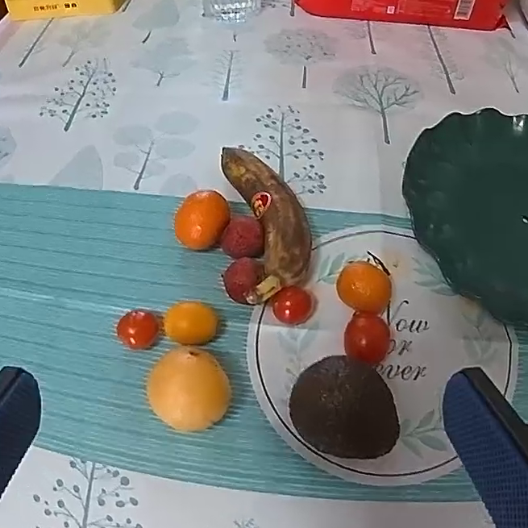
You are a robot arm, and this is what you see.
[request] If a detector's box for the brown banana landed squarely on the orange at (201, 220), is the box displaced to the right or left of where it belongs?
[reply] Left.
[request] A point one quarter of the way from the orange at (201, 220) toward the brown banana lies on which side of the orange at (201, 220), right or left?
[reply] Right.
